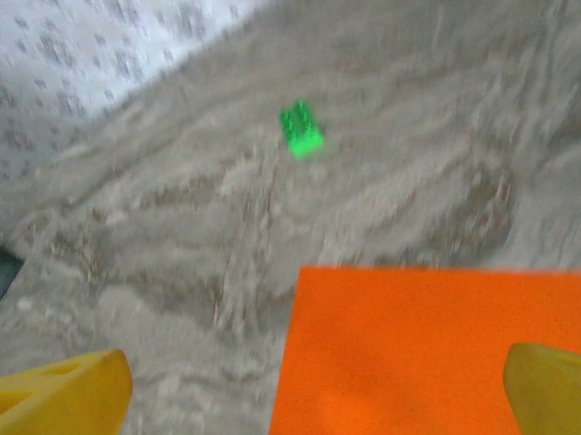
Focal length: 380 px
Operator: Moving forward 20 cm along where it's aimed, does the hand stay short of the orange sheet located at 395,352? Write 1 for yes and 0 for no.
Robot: 0
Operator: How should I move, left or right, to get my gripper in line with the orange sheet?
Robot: Right, no doubt.
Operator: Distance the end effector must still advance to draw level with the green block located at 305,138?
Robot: Roughly 28.5 cm.
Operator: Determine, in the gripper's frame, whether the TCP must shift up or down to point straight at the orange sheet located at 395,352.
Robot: Move the gripper down.
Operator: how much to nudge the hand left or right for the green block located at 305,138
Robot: Should be 0.8 cm to the left.
